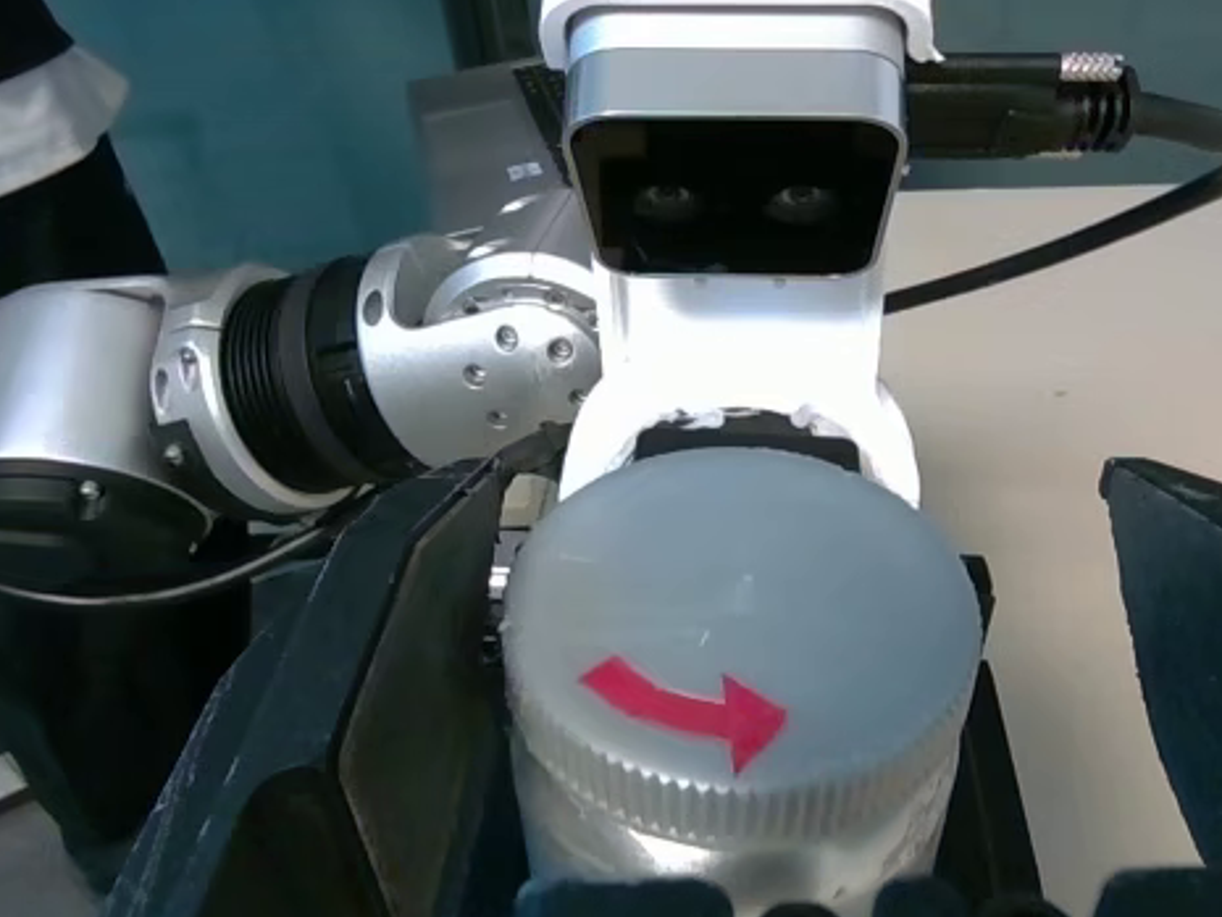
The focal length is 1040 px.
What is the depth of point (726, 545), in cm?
11.5
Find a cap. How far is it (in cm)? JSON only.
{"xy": [742, 629], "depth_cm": 10.6}
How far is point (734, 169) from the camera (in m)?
0.13
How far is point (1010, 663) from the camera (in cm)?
35.0
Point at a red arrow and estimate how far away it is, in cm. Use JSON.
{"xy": [687, 708], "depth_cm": 9.9}
